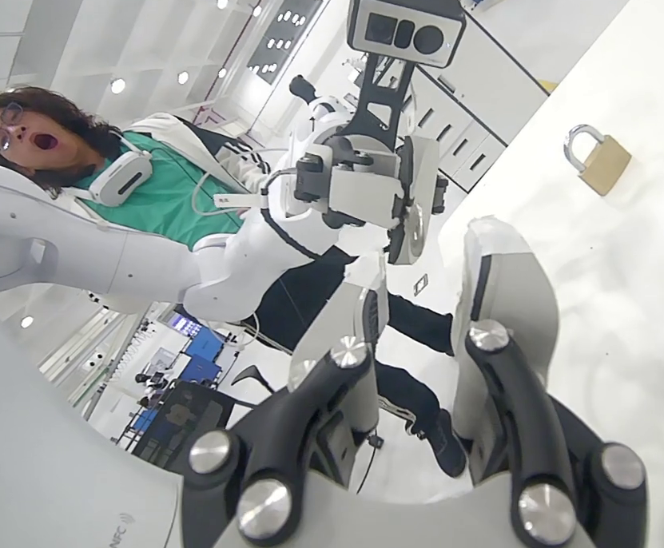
Q: What is the Euclidean distance between the spot at pixel (223, 407) and the padlock at (597, 157), in metres? Leave out the unit.
A: 2.56
Q: Distance of the spot at pixel (5, 537) from camera < 0.1m? Answer yes or no.
A: no
Q: Please determine whether the spot at pixel (7, 49) is closer to the camera than the padlock at (597, 157). Answer yes or no.
A: no
Q: Of the spot at pixel (223, 407) and the spot at pixel (277, 41), is the latter farther from the camera? Answer yes or no.
A: yes
Q: Estimate how far from the lens the spot at pixel (658, 488) is. Give it in metres. Leave out the unit.
A: 0.17
Q: distance camera the spot at pixel (211, 13)
Give it in metres. Leave out the unit.
A: 5.35
Q: Camera-to-spot at pixel (196, 108) range, in metres? Leave out the unit.
A: 6.30
Q: Please determine how far apart the spot at pixel (196, 108) and the spot at pixel (658, 488) are. Give it in metres. Leave out the unit.
A: 7.14
